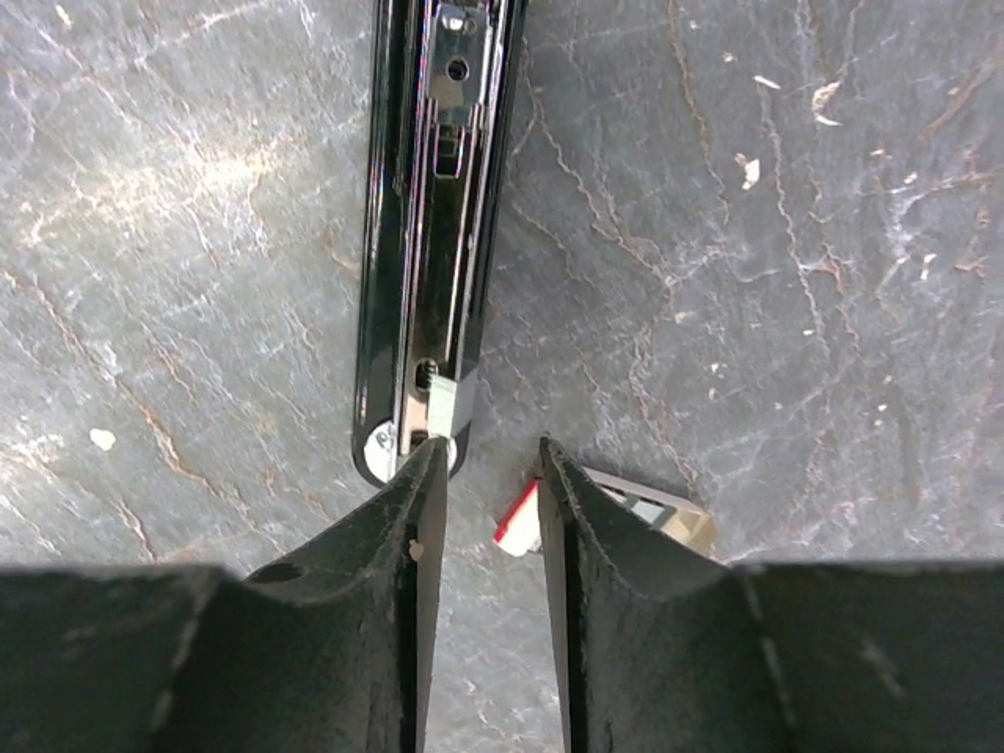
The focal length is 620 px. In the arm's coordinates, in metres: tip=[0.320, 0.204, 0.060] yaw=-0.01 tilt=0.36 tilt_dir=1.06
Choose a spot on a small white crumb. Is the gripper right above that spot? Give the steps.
Small white crumb: pixel (102, 438)
Where the gripper would land: (477, 407)
Gap right in the image ≈ -0.110 m
Gap up in the image ≈ -0.017 m
Image right, in the arm's axes = (cos(yaw), sin(yaw)) = (cos(-0.01), sin(-0.01)) = (1.000, -0.010)
Image up, in the arm's axes = (-sin(yaw), cos(yaw)) = (0.010, 1.000)
Move = gap right × image right + gap up × image up = -0.110 × (1.000, -0.010) + (-0.017) × (0.010, 1.000) = (-0.110, -0.016) m
Target = tip + move = (0.320, 0.204) + (-0.110, -0.016) = (0.210, 0.188) m
Length of the move = √((-0.110)² + (-0.016)²) = 0.111 m
Lined up (within 0.02 m)? 0.111 ≥ 0.02, so no
